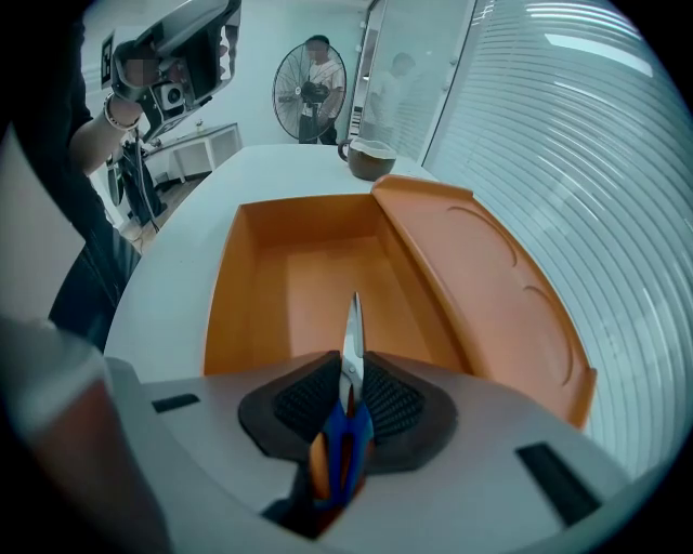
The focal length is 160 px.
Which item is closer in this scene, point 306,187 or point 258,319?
point 258,319

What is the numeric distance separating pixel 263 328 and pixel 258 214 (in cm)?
10.0

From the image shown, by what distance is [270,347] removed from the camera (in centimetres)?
11.2

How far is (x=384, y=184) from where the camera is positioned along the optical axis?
0.14 m

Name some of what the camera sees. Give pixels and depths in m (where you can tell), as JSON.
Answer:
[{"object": "blue-handled scissors", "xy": [352, 339]}, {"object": "open orange container", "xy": [284, 272], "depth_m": 0.151}]

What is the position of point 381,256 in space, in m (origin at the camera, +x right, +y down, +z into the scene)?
(0.034, -0.019, 0.174)

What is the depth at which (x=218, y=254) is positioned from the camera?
0.521 feet

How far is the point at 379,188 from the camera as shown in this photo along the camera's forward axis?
14.1 centimetres

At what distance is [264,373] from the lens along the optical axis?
6.3 cm

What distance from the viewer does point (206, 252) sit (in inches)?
6.21

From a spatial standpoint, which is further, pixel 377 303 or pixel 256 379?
pixel 377 303

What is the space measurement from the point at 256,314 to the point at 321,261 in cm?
7.9

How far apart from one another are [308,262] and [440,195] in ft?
0.52

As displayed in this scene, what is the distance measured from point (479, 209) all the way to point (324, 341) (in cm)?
21.6

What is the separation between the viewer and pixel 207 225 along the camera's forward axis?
0.18 metres

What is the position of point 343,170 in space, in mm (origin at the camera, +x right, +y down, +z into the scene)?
(-14, -230, 327)

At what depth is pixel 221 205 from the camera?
211mm

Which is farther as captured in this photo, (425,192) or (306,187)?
(306,187)
